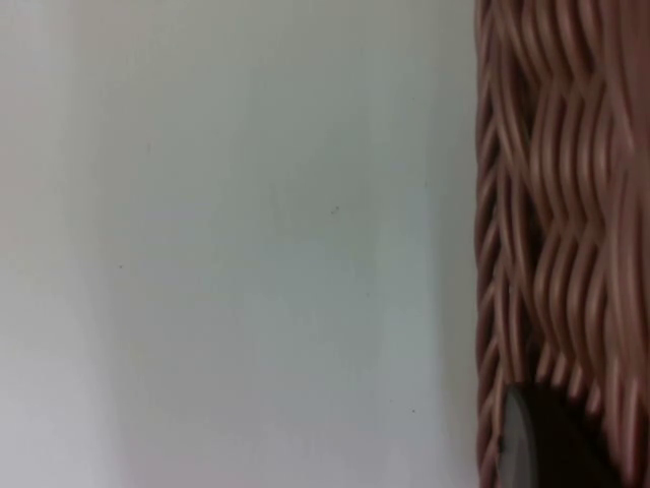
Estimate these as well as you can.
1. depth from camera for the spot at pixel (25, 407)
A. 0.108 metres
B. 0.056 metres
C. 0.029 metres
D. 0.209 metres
D
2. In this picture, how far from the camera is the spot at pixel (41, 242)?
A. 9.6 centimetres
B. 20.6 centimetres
B
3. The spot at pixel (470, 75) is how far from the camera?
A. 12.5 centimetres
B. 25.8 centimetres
B
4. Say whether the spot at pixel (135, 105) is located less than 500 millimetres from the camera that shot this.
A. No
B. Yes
B
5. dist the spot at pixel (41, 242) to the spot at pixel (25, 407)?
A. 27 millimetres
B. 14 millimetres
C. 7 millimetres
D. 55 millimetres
D
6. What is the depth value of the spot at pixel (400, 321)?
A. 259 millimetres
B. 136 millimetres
A
